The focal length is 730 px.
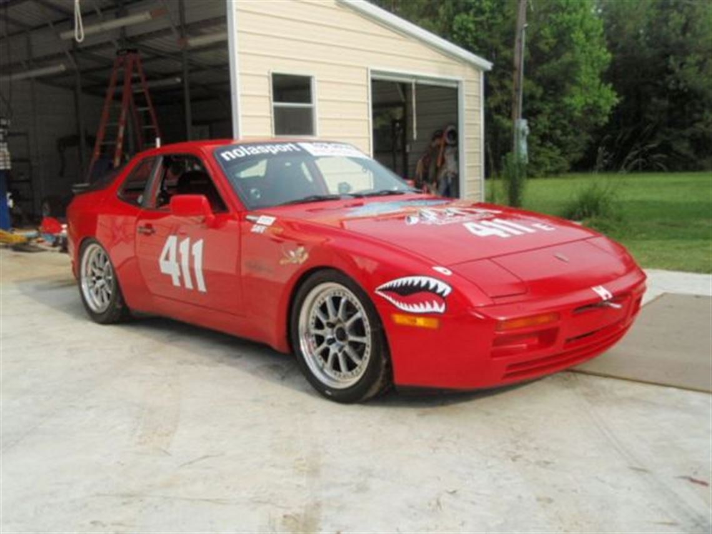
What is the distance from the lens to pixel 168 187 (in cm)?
539

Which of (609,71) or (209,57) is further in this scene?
(609,71)

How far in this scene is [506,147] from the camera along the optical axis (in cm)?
3734

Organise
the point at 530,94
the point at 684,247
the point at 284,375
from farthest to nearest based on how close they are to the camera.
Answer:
the point at 530,94 → the point at 684,247 → the point at 284,375

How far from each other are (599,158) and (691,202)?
588 centimetres

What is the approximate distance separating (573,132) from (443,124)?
2712 centimetres

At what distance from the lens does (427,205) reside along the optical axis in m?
4.75

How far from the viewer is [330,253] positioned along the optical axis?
3.77m

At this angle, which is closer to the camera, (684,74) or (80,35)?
(80,35)

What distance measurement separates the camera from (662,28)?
43.0m

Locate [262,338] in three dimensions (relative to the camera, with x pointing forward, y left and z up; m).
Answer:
(4.36, 0.56, -0.43)

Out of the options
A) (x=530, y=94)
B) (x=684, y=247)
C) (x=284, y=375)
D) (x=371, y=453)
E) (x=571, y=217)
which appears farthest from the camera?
(x=530, y=94)

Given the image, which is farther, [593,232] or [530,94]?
[530,94]

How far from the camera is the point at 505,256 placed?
3.66 metres

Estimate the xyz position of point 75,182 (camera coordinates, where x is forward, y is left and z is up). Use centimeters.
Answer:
(1842, 708, 214)

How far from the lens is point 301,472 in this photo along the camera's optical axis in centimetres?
308

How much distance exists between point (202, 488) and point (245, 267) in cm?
164

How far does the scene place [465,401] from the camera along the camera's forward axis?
3820 mm

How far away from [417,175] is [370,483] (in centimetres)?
1399

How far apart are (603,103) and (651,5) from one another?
349 inches

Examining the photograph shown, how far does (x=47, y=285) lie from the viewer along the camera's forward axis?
26.4ft

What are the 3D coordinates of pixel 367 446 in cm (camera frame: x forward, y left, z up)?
(330, -5, -81)

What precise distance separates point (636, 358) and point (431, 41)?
30.0 ft
